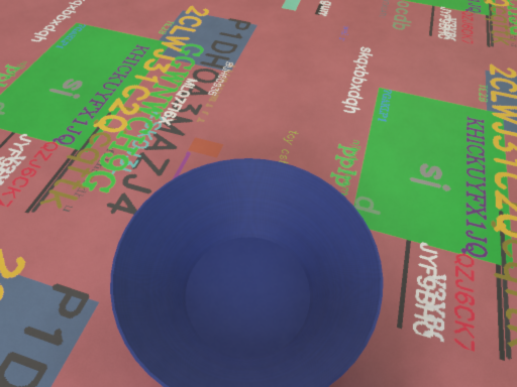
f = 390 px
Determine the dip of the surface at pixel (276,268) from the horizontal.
0 degrees.
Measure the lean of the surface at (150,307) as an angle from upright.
35 degrees.
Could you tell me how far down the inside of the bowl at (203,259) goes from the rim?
5.0 centimeters.
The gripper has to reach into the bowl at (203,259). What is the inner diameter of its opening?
15.7 centimeters.
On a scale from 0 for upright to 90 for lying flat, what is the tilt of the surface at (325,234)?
35 degrees.
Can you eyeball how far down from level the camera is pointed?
55 degrees.
